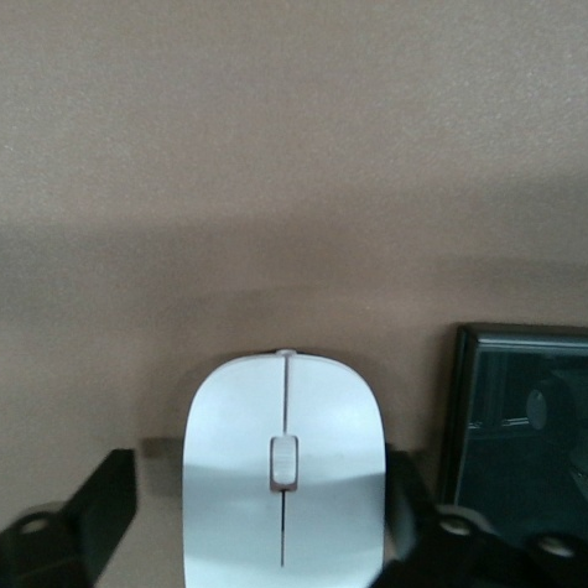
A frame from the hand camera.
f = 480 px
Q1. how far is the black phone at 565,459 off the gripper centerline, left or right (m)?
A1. 0.086 meters to the right, more or less.

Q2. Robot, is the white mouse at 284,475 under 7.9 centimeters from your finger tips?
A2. yes

